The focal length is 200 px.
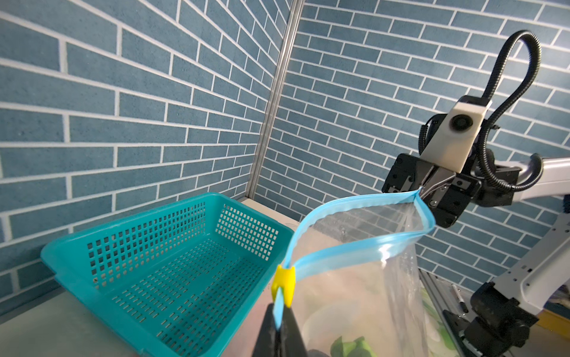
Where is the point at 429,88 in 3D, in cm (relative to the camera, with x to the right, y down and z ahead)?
(48.8, -31.7, 63.8)

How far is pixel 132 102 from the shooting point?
33.2cm

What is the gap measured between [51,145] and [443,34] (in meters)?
0.944

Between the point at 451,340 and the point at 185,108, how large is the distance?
2.642ft

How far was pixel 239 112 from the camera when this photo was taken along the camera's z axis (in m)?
0.629

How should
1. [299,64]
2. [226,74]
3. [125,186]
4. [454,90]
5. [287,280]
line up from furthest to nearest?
[299,64] > [454,90] > [226,74] > [125,186] > [287,280]

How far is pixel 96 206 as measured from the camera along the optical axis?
1.111 feet

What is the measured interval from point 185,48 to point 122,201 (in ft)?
0.974

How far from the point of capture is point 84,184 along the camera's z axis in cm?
31.2

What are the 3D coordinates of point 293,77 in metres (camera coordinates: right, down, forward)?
(0.063, -0.423, 0.773)

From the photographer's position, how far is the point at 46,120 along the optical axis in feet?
0.821

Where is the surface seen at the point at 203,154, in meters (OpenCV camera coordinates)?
(-0.200, -0.101, 0.539)

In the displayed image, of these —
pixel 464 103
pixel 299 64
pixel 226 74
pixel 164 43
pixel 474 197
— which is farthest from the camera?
pixel 299 64

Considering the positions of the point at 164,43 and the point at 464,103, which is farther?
the point at 164,43

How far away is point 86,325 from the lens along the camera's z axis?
0.284m

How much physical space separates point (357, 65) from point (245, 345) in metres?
0.813

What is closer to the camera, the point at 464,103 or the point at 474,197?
the point at 464,103

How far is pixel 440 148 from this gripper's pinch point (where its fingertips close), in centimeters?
28.2

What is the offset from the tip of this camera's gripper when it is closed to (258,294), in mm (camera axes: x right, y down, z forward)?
(-26, 83, 195)

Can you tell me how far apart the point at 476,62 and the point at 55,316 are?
1086mm

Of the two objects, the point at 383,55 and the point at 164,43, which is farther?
the point at 383,55

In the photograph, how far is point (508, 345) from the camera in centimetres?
41.1

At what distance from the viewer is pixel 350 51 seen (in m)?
0.691

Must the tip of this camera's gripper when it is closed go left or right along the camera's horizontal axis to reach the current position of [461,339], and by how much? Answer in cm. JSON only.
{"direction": "right", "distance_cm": 44.7}

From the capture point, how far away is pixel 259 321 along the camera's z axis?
37.0 centimetres

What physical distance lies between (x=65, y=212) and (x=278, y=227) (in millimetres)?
378

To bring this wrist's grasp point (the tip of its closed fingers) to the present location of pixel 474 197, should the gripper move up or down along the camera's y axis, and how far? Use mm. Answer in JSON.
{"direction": "up", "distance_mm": 48}
